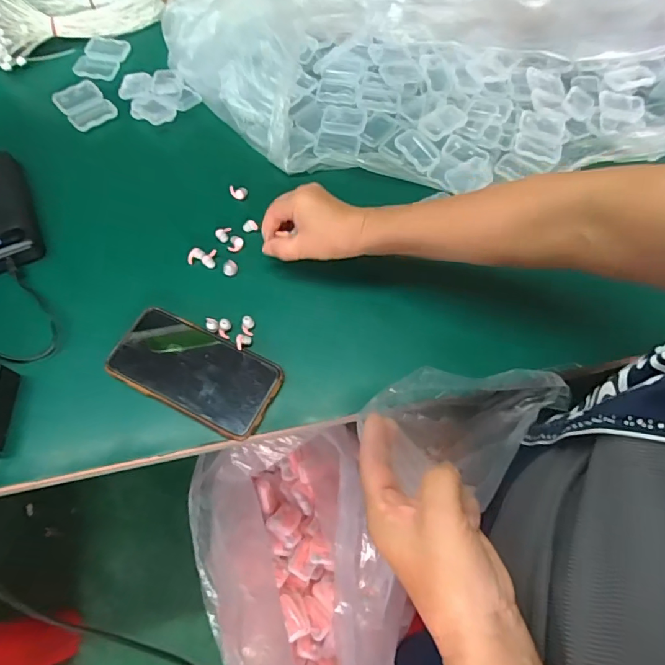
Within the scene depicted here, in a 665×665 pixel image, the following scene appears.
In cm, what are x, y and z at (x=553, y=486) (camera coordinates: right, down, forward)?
(15.4, 10.7, 33.0)

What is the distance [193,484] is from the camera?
1.660 ft

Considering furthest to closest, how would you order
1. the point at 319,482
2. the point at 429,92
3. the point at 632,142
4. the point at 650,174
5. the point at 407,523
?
the point at 319,482, the point at 429,92, the point at 632,142, the point at 650,174, the point at 407,523

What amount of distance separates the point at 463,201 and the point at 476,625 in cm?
31.2

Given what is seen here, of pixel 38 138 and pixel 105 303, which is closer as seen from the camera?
pixel 105 303

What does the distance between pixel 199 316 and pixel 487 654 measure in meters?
0.373

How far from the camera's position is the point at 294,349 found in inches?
18.67

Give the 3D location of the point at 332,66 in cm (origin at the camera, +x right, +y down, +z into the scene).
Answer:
(0.0, -36.4, 64.8)

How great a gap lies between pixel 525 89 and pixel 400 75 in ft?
0.585

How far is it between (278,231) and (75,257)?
0.725 ft

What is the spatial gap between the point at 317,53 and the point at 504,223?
1.452ft

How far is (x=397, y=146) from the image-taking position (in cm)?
58.6

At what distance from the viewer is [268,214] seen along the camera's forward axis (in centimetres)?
47.4

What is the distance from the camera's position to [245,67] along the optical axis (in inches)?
23.41

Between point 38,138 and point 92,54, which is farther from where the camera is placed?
point 92,54

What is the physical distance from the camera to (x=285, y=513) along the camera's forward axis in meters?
0.722

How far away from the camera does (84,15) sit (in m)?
0.680

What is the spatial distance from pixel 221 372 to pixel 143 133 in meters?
0.348

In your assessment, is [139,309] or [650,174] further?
[139,309]

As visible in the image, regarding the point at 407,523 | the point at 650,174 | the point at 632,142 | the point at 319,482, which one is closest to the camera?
the point at 407,523

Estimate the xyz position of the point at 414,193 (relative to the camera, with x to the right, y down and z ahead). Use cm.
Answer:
(9.9, -16.8, 57.2)

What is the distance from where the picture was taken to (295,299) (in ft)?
1.633

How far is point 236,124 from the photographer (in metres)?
0.599
